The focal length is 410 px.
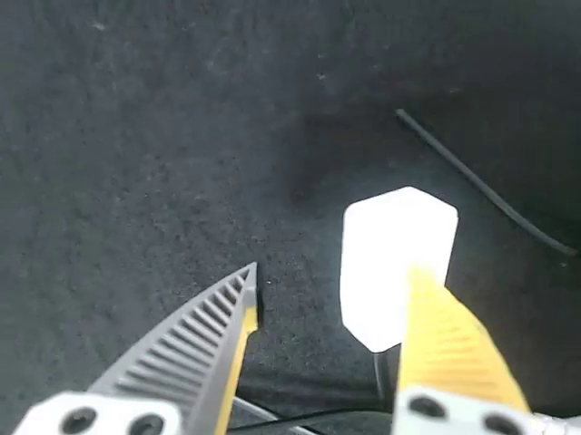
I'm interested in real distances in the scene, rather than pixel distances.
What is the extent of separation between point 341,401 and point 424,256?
0.083 metres

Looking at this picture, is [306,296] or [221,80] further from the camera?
[306,296]

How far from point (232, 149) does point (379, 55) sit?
5.7 cm

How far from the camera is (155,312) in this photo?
166 mm

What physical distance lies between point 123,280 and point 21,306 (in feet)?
0.157

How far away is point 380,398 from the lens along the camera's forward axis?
168 mm

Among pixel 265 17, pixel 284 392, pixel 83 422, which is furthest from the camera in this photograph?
pixel 284 392

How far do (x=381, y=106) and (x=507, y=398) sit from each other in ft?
0.299

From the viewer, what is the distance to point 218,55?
0.441ft

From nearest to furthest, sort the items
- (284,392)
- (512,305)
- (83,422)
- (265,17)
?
1. (83,422)
2. (265,17)
3. (512,305)
4. (284,392)

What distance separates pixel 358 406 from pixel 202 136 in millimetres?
125

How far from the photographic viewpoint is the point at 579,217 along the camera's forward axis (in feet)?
0.460

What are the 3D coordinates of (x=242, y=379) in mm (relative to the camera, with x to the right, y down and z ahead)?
(-16, 69, 172)

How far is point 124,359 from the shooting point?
0.087 meters

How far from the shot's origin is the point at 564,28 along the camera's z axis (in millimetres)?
124

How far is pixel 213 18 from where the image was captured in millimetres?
131

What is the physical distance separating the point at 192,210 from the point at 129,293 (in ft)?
0.147

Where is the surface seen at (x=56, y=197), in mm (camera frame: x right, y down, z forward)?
(-83, -6, 154)

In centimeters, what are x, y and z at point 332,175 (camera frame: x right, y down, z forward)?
(1.8, -1.3, 14.3)

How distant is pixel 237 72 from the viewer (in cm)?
13.6

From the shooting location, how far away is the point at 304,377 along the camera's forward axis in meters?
0.169

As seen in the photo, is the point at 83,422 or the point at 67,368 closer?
the point at 83,422
